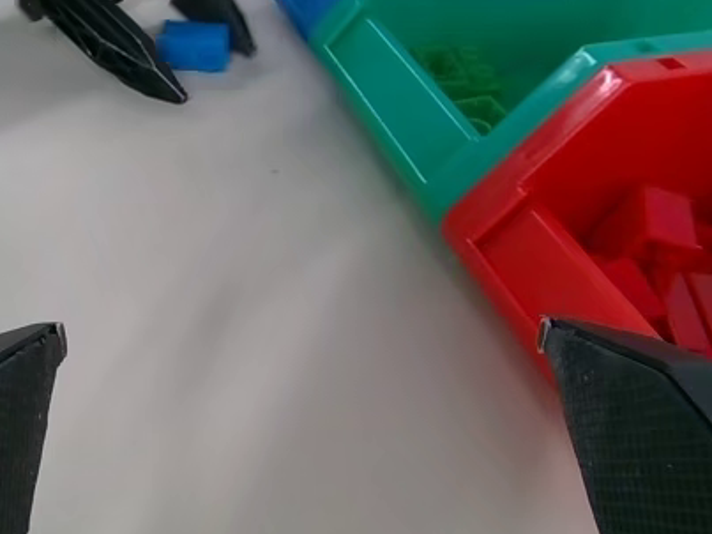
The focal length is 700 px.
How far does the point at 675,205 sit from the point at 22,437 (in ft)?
0.662

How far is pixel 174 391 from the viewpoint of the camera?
205 mm

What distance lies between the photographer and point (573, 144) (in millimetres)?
211

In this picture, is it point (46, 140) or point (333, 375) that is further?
point (46, 140)

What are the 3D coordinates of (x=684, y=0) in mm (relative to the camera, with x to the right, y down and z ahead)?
(146, -119, 334)

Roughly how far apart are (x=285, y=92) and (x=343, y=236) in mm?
99

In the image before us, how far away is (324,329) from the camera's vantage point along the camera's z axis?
0.750 feet

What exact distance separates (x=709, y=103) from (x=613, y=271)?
59 millimetres

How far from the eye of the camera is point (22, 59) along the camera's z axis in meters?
0.315

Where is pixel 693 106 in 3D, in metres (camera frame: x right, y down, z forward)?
(0.099, -0.047, 0.221)

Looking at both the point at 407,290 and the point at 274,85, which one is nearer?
the point at 407,290

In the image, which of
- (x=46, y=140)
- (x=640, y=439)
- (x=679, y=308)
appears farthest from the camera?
(x=46, y=140)

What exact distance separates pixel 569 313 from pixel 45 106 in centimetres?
22.9

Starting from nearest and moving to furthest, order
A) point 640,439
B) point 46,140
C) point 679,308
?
point 640,439
point 679,308
point 46,140

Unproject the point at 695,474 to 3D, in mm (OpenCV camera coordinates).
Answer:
(33, 21, 73)

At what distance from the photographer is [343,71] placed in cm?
28.4

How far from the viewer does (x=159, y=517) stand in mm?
176

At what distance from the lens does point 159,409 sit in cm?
20.0

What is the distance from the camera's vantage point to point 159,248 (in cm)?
24.6

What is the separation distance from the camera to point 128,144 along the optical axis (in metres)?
0.283

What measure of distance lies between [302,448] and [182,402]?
0.126 feet

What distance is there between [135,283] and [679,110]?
0.585 feet

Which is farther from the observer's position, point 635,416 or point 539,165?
point 539,165
